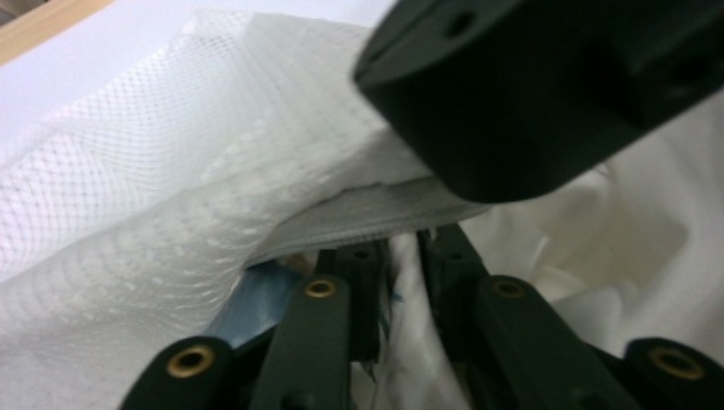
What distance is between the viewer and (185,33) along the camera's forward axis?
0.281 meters

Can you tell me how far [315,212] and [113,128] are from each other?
214 mm

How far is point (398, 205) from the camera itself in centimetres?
8.5

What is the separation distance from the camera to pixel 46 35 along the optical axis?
29.8cm

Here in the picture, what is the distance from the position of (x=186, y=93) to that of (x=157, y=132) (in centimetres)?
3.3

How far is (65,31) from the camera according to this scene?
29.2cm

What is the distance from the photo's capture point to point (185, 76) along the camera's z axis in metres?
0.249

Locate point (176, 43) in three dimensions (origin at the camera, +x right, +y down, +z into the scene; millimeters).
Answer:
(-138, -120, 274)

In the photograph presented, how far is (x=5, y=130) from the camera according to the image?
0.236 meters

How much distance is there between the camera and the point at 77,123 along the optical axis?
0.235 metres

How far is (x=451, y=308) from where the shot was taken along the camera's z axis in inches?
2.88

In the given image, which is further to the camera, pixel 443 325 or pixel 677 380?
pixel 443 325

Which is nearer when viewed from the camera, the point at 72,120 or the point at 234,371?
the point at 234,371

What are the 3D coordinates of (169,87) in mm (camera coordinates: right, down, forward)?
(-130, -80, 250)

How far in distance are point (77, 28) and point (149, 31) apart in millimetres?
59

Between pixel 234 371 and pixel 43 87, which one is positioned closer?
pixel 234 371

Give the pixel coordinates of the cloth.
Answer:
[145,222]
